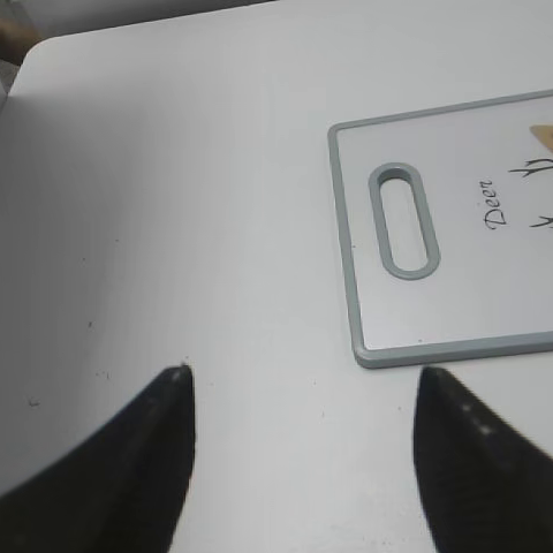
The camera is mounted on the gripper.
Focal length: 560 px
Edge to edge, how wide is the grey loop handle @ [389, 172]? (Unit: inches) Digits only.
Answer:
1.5
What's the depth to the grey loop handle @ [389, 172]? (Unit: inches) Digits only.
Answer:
17.3
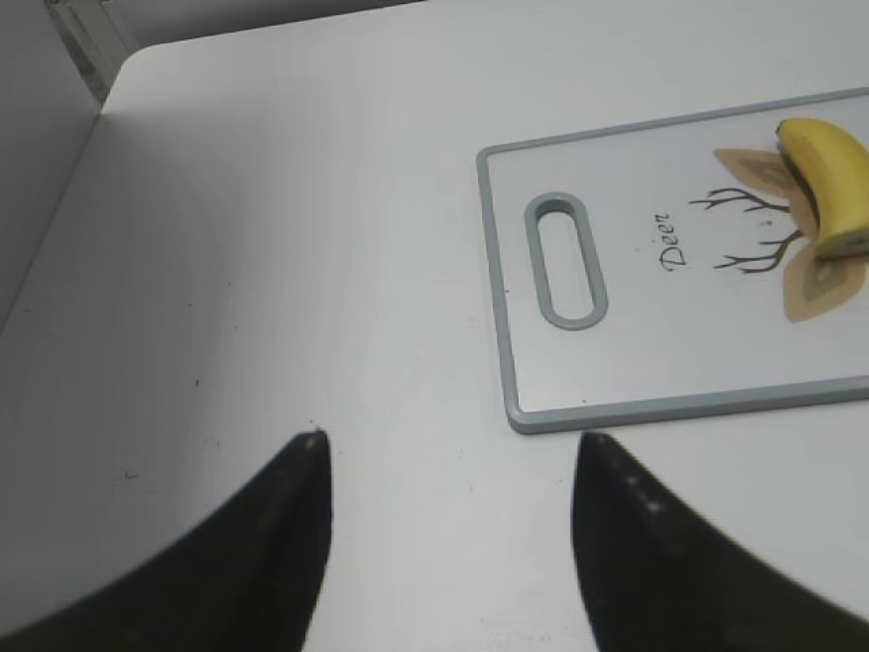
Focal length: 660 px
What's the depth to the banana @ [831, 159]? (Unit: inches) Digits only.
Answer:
15.2
